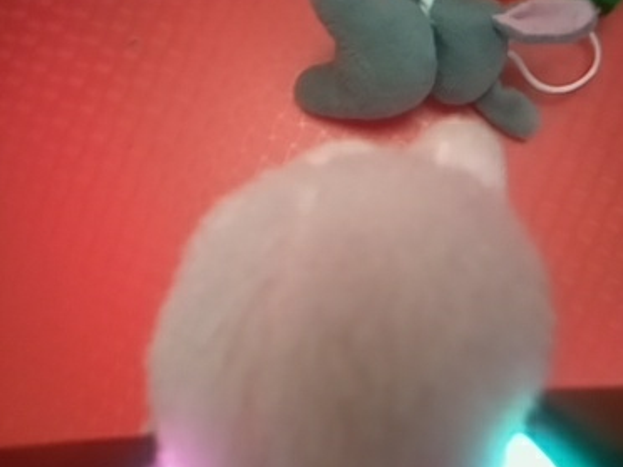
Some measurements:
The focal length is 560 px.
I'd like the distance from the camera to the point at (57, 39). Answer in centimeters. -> Roughly 21.9 cm.
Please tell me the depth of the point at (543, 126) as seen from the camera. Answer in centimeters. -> Roughly 20.2 cm.
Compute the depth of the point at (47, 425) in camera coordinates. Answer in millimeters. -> Roughly 220 mm.
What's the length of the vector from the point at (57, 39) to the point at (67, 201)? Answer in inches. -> Roughly 2.5 in.
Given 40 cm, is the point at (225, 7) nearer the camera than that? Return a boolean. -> True
